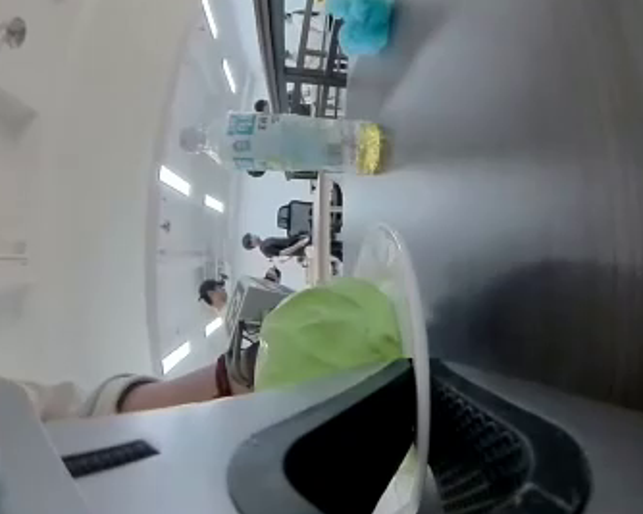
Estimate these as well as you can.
Determine the distance from the surface at 407,216 to the surface at 514,199.
A. 13 cm
B. 8 cm
C. 3 cm
D. 5 cm
A

Depth of the surface at 514,199 from the viewer?
A. 21 cm
B. 4 cm
C. 9 cm
C

Determine whether the surface at 597,301 is positioned at a distance of less than 3 cm from the camera.
A. No
B. Yes
A

Which has the larger distance to the camera, the surface at 586,353 or the surface at 407,228?
A. the surface at 586,353
B. the surface at 407,228
B

